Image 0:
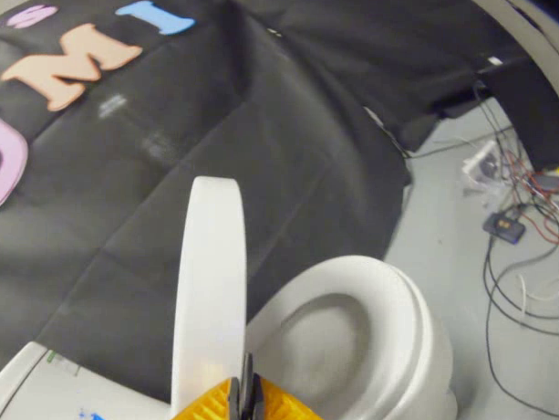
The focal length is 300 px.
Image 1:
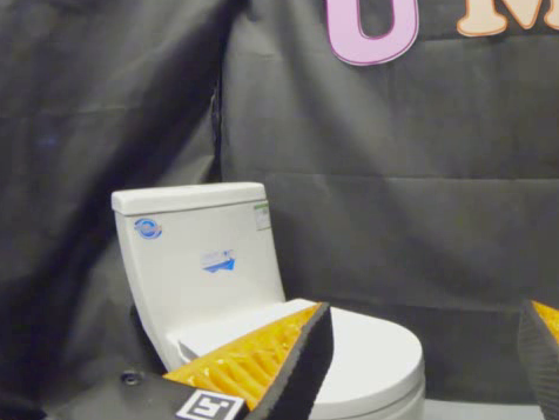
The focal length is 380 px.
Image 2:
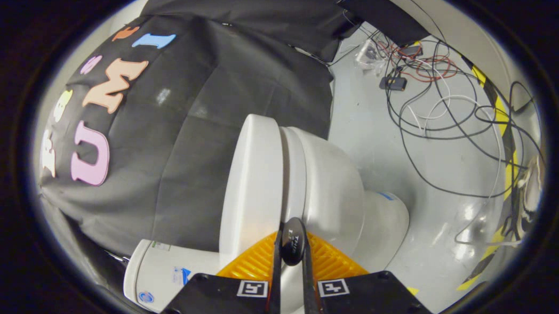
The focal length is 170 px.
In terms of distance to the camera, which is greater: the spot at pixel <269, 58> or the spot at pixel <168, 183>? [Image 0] The spot at pixel <269, 58>.
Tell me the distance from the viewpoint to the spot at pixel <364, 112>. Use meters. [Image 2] Somewhere near 0.633 m.
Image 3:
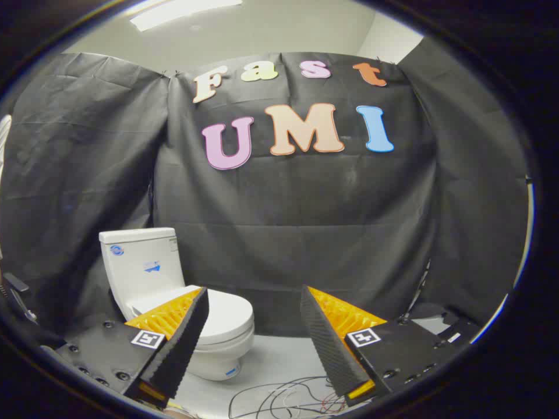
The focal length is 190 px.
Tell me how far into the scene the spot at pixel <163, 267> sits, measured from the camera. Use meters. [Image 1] Its depth is about 0.769 m.
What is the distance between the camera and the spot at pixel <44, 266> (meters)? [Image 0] I'd estimate 0.519 m.
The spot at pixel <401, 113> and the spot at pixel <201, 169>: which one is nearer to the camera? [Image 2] The spot at pixel <401, 113> is nearer the lens.
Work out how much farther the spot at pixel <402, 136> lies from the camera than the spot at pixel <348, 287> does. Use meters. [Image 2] Around 0.379 m, I think.
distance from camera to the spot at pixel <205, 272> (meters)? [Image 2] The spot at pixel <205, 272> sits about 0.362 m away.
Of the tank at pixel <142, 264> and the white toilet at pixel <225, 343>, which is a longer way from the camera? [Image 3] the tank
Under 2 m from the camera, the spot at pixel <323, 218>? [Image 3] Yes.
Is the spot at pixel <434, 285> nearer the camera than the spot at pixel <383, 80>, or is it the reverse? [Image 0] The spot at pixel <434, 285> is closer to the camera.
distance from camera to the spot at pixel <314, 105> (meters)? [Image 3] Around 0.806 m.
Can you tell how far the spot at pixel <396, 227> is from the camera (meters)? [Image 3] I'd estimate 0.784 m.
